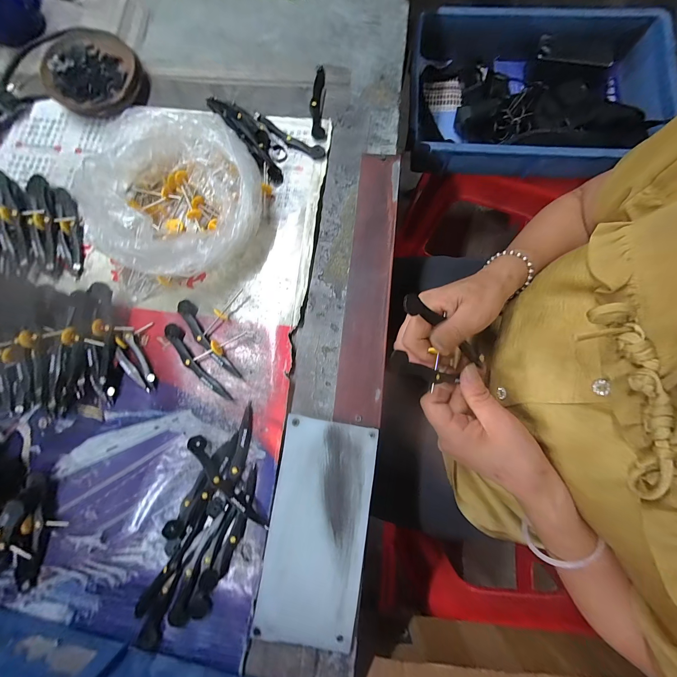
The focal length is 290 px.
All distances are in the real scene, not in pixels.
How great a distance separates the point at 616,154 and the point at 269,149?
528 millimetres

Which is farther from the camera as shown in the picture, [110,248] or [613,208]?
[110,248]

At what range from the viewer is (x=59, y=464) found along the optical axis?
0.304 meters

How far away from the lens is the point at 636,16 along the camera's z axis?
0.488m

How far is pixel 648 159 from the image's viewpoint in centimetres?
22.0

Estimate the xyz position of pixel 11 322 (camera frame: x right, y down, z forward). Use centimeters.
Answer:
(-36.5, -1.8, 31.9)

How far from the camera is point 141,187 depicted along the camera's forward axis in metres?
0.342

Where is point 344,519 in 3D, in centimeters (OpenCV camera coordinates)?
(0.6, 17.7, 28.0)

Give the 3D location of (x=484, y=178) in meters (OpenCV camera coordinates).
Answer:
(0.279, -0.304, 0.544)

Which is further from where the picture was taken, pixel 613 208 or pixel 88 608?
pixel 88 608

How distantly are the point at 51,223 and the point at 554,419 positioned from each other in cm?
56.6

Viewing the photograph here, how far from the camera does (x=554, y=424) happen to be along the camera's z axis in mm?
236

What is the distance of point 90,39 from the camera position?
1.207 feet

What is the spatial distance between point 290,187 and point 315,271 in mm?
113

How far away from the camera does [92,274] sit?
347 mm

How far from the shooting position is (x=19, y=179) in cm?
36.5

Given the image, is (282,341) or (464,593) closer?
(282,341)

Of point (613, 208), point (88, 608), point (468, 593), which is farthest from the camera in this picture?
point (468, 593)

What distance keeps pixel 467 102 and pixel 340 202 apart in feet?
1.213

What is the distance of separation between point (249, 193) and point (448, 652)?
56.9cm

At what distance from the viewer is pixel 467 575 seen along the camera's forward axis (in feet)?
2.740

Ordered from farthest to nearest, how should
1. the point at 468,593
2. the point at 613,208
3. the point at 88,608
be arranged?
1. the point at 468,593
2. the point at 88,608
3. the point at 613,208

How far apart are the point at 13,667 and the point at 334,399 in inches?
12.99
